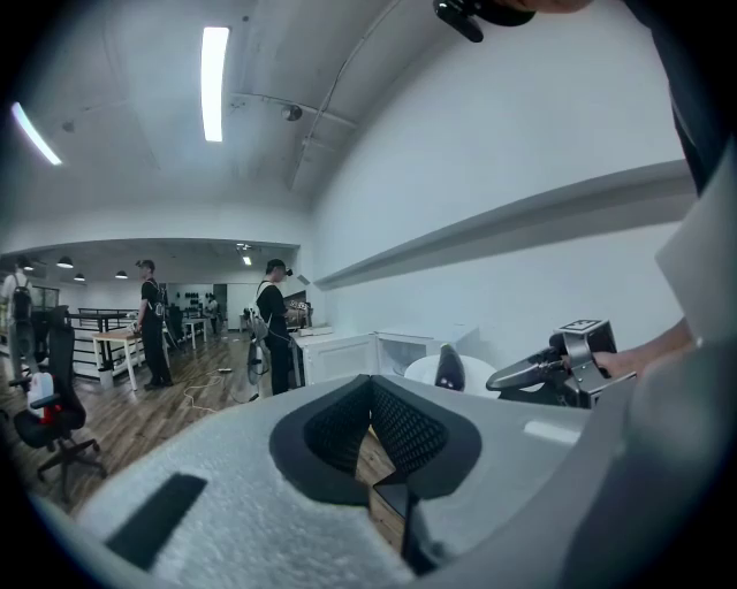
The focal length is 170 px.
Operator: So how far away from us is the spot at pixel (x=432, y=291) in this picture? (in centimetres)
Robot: 106.0 centimetres
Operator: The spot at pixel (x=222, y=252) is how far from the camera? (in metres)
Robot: 3.951 metres
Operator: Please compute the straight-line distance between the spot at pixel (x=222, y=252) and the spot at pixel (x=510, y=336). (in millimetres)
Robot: 5938 millimetres
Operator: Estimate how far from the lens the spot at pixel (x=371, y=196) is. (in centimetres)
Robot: 134.4 centimetres
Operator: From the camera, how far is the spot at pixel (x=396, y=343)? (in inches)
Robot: 38.8 inches
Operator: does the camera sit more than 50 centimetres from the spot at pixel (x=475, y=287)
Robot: yes
